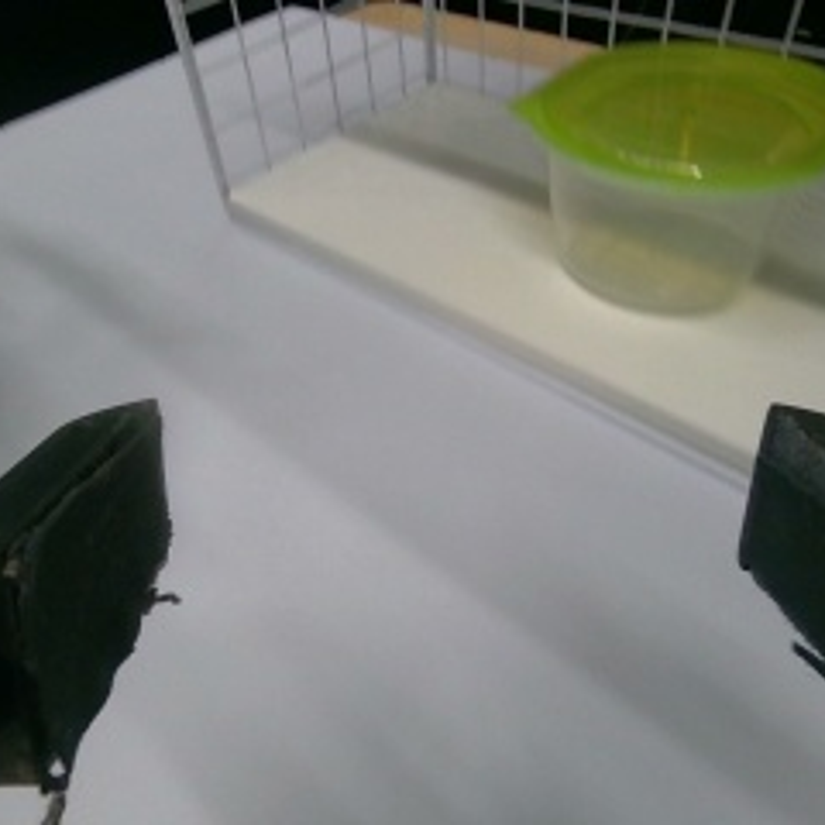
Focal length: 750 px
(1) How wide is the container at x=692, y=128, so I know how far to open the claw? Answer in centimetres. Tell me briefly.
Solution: Measured across, the container at x=692, y=128 comes to 9.0 cm.
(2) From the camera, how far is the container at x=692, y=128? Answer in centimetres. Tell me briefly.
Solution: From where the picture was taken, the container at x=692, y=128 is about 25.2 cm away.
